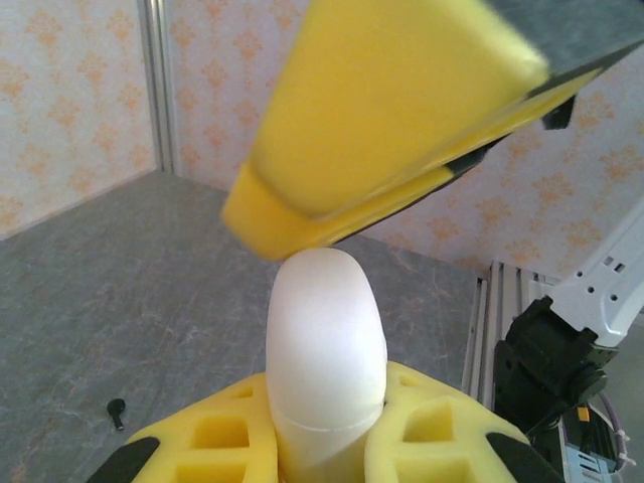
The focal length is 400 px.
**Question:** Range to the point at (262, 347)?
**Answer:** 49.7 cm.

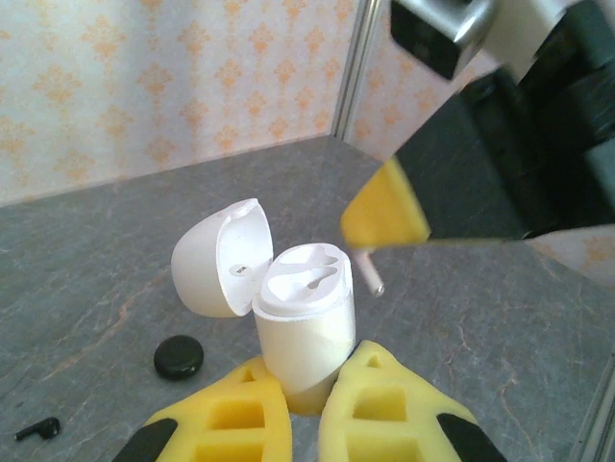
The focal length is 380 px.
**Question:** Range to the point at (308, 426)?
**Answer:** 36.5 cm.

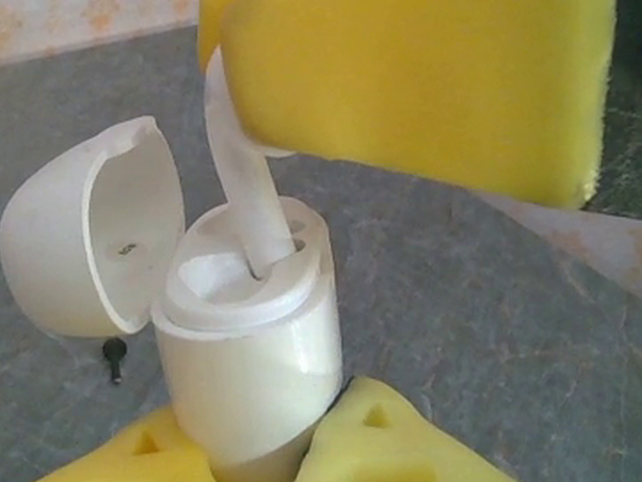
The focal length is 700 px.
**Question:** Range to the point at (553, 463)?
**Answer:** 54.4 cm.

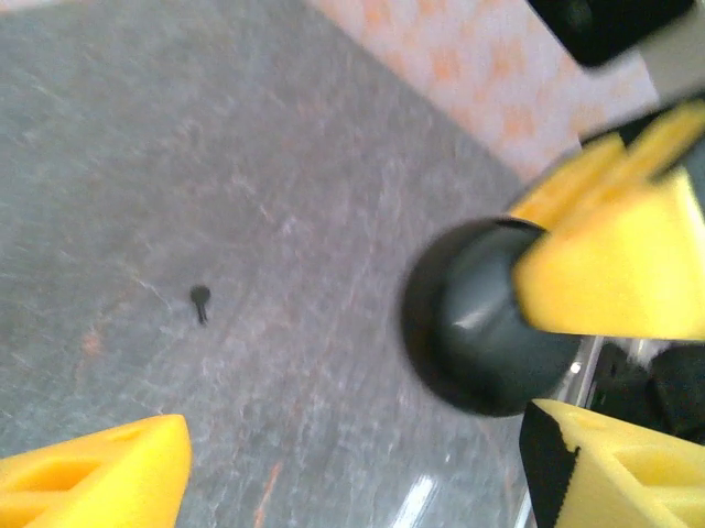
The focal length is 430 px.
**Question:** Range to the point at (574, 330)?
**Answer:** 9.3 cm.

